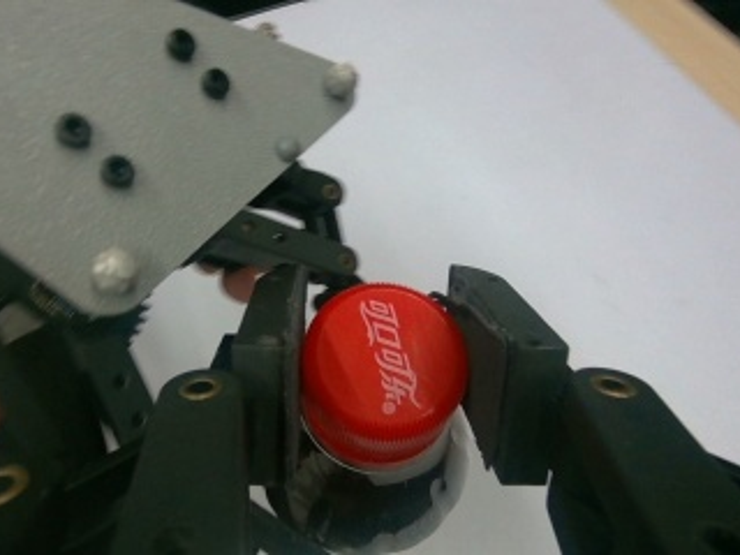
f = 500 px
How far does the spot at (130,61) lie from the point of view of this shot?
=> 6.0cm
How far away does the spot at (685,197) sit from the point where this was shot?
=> 36.9cm
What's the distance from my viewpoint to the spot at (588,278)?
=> 33.5cm
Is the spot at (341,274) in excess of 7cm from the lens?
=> yes
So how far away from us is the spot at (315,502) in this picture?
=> 12.2cm
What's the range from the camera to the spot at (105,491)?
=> 7.5cm
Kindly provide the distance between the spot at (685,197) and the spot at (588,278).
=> 10.5cm
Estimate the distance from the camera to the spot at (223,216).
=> 6.6cm
